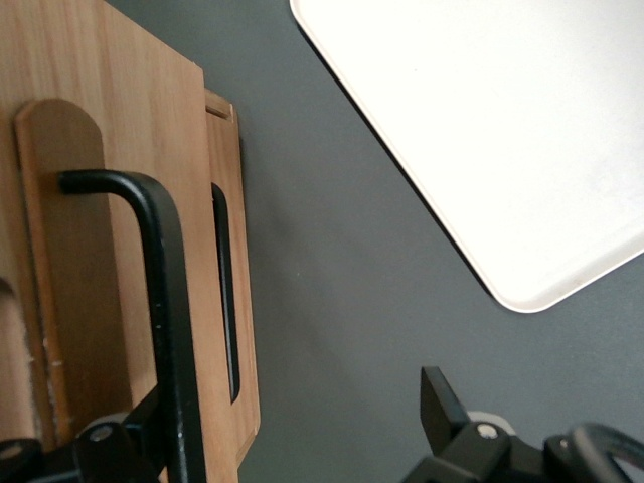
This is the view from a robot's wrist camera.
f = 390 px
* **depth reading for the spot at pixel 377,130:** 360 mm.
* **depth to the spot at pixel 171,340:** 116 mm.
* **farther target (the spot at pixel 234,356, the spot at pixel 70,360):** The spot at pixel 234,356.
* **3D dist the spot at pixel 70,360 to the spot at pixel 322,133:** 301 mm.
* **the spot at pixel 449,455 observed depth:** 85 mm.
